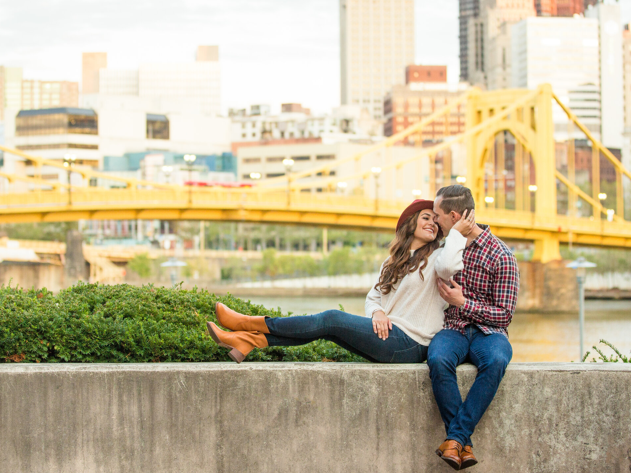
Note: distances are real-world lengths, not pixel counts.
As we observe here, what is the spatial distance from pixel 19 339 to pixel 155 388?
81cm

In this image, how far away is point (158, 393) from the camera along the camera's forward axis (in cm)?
460

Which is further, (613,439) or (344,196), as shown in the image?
(344,196)

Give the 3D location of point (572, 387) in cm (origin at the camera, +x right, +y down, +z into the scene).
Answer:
(125, 73, 471)

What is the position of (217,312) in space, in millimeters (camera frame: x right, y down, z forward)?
(-504, 391, 4909)

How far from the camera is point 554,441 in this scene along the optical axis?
4732 millimetres

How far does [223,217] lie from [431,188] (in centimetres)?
2049

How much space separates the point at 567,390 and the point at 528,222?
42.6m

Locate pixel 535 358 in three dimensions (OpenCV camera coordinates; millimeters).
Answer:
(5773, 3197, 25351)

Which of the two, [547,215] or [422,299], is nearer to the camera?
[422,299]

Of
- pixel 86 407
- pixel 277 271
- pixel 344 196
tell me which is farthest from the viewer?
pixel 277 271

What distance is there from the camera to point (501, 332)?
4.93 meters

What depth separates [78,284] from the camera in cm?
610

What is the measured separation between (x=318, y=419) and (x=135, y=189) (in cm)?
3708

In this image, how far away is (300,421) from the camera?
4.66 metres

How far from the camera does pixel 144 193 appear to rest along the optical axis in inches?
1584

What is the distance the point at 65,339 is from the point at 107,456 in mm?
655

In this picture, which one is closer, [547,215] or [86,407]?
[86,407]

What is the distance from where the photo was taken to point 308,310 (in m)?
41.2

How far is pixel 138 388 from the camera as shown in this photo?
4.59m

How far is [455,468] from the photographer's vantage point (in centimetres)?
447

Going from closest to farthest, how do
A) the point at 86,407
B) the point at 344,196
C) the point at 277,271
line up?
the point at 86,407 < the point at 344,196 < the point at 277,271

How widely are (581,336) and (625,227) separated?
3020 cm
